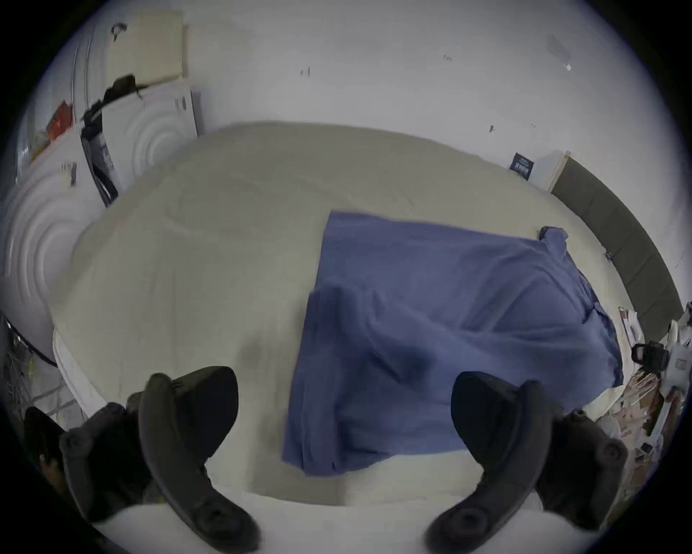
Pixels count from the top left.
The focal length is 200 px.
Q1. whats closer to the camera the spot at (438, 203) or the spot at (370, 132)
Answer in a sentence.
A1. Comparing how far the spot at (438, 203) and the spot at (370, 132) are from the camera, the nearer is the spot at (438, 203).

Q2. whats closer to the camera the spot at (253, 325) or the spot at (229, 194)
Answer in a sentence.
A2. Comparing how far the spot at (253, 325) and the spot at (229, 194) are from the camera, the nearer is the spot at (253, 325).

Q3. whats closer to the camera the spot at (484, 218) or the spot at (387, 223)
Answer in a sentence.
A3. Comparing how far the spot at (484, 218) and the spot at (387, 223) are from the camera, the nearer is the spot at (387, 223).

Q4. Camera distance of the spot at (266, 130) in cm? Round it. Answer in a sentence.
A4. Looking through the camera, the spot at (266, 130) is about 65 centimetres away.

